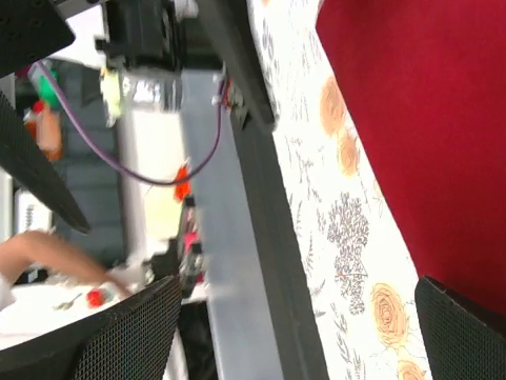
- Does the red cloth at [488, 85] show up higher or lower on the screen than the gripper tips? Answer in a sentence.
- In the image, the red cloth at [488, 85] appears higher than the gripper tips.
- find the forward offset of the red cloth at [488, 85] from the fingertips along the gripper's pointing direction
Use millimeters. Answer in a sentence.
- The red cloth at [488, 85] lies ahead of the gripper tips, along the gripper axis, by 47 millimeters.
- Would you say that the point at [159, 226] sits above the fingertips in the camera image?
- Yes.
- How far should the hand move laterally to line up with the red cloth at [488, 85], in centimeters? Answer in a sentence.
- Measured sideways from the fingers, the position of the red cloth at [488, 85] is 6.5 centimeters to the right.
